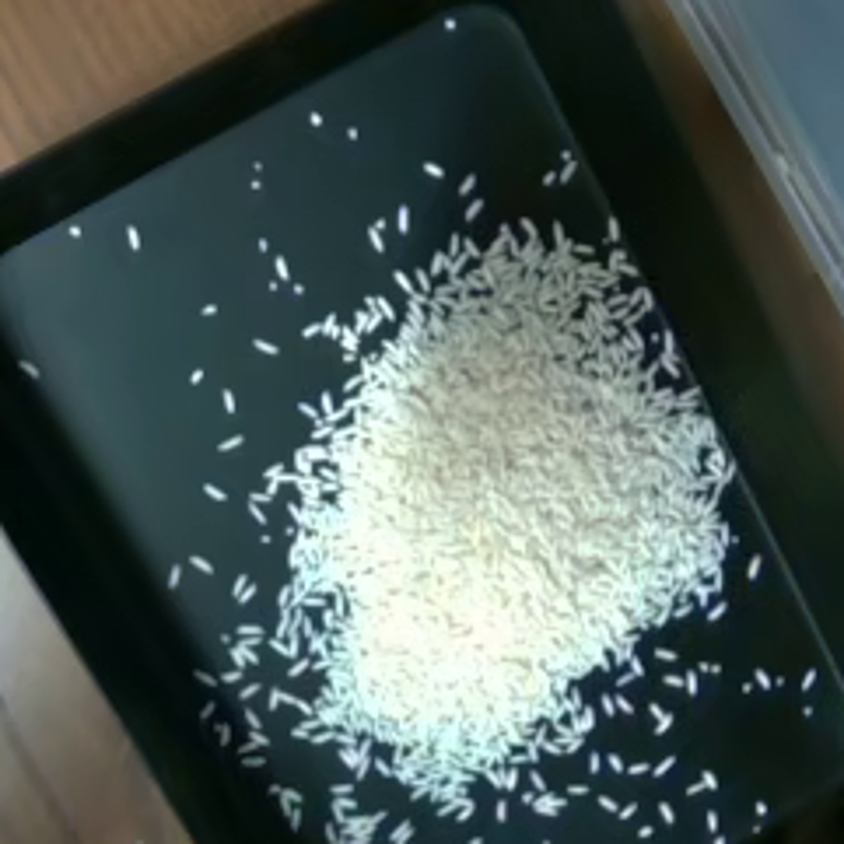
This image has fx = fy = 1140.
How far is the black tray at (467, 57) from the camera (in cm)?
30.1
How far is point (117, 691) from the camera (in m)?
0.298
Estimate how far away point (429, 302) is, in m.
0.304
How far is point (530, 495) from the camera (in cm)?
31.2
